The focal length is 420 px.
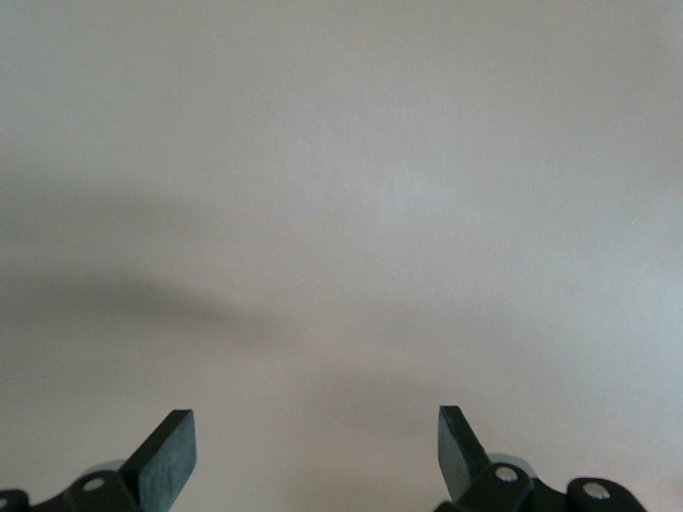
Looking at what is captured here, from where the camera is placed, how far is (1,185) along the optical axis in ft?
0.82

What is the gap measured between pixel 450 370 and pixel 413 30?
279 millimetres

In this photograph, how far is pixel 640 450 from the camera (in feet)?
1.51

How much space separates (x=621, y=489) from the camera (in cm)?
9.5

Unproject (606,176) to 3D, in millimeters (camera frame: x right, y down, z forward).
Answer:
(239, -77, 374)

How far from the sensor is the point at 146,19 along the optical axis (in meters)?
0.25

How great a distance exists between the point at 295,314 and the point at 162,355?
0.327 feet

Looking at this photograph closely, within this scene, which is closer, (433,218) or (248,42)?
(248,42)

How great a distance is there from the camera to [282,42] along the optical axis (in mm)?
277

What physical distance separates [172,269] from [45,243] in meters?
0.08

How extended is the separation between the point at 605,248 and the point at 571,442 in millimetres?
207

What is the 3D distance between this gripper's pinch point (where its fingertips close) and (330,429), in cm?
20.0

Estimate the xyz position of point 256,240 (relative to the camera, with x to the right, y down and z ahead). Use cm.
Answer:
(-6.4, -1.5, 29.9)

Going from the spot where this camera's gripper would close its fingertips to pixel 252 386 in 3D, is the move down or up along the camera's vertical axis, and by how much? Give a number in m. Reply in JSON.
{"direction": "down", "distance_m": 0.036}

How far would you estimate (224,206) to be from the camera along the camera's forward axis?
0.29 metres

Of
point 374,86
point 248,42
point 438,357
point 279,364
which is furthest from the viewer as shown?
point 438,357

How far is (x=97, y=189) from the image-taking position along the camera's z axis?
0.27 metres

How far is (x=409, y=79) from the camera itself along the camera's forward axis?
12.05 inches

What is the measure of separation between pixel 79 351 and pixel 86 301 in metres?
0.04

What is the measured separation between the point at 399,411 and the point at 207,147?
0.27 meters

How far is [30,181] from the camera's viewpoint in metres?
0.25

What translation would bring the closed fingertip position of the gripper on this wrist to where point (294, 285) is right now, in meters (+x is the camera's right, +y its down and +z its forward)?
(-0.028, -0.044, 0.150)

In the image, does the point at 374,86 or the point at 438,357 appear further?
the point at 438,357

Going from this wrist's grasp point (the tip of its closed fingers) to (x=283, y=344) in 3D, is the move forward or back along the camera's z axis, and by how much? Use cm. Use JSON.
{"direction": "forward", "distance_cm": 15.7}

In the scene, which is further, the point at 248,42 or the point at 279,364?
the point at 279,364

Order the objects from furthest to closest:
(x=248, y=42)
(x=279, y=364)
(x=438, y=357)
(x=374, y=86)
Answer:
(x=438, y=357), (x=279, y=364), (x=374, y=86), (x=248, y=42)

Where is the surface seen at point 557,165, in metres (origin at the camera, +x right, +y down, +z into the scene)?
(0.185, -0.082, 0.357)
